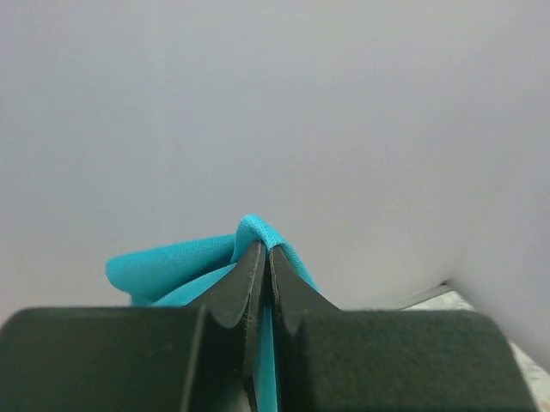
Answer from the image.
Which one is farther, camera-wise: the spot at (19, 287) or the spot at (390, 203)? Answer in JSON. -> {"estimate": "spot at (390, 203)"}
Which one is farther, camera-wise: the spot at (30, 203) or the spot at (332, 75)? Answer in JSON. -> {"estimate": "spot at (332, 75)"}
Which one is farther, camera-wise: the spot at (533, 188) or the spot at (335, 232)? Answer in JSON. -> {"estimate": "spot at (533, 188)"}
What depth does the camera see the spot at (368, 188) at, in centimetres? Answer in JSON. -> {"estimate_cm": 61.9}
